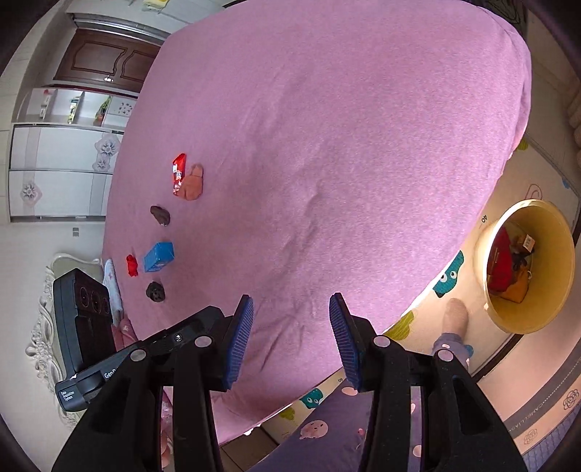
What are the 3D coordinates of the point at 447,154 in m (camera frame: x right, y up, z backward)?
(0.156, 0.088, -0.166)

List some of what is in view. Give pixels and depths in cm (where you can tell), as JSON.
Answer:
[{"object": "red wrapper", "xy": [178, 177]}, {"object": "pink bedspread", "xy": [345, 145], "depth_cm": 23.1}, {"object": "dark brown scrap", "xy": [160, 214], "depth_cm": 53.3}, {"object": "blue box", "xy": [158, 256], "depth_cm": 49.9}, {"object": "yellow bin", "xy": [532, 271]}, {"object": "play mat", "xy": [450, 275], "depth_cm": 55.5}]

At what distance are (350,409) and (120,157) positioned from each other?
181.6cm

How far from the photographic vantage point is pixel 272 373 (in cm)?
31.3

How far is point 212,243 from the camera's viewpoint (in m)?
0.409

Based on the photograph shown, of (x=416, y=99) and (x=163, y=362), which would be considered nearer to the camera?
(x=163, y=362)

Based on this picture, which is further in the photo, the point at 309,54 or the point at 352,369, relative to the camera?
the point at 309,54

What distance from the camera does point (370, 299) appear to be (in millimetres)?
233

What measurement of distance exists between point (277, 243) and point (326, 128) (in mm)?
166

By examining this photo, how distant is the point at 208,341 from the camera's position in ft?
0.253

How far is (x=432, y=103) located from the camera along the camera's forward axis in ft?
0.530

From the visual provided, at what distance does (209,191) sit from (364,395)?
0.598 meters

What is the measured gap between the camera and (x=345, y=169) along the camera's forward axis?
0.235 meters

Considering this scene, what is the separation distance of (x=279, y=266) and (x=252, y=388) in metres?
0.251

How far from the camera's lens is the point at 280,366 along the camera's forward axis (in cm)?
30.1

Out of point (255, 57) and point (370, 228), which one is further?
point (255, 57)

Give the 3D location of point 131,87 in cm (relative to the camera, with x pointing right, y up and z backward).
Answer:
(-255.0, 253.1, -225.0)

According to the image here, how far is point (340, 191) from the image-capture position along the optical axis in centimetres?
24.0
